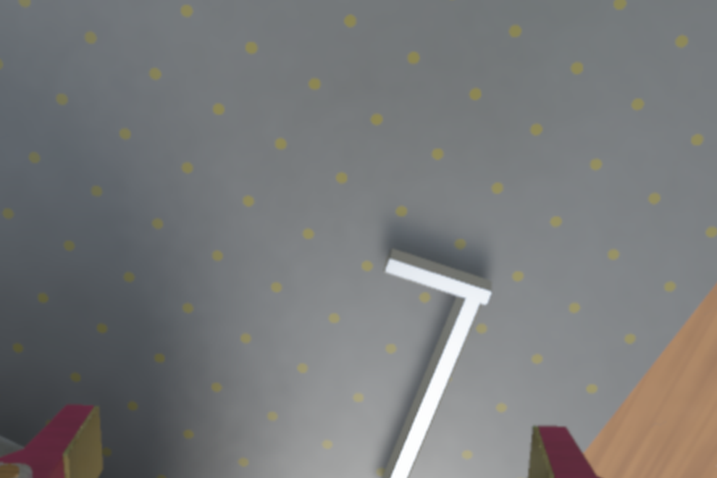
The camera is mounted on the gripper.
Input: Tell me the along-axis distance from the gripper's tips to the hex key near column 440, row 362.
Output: 5.5 cm
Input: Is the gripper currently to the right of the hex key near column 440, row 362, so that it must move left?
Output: No
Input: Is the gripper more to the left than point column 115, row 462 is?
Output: No
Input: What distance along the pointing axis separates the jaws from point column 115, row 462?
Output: 6.2 cm
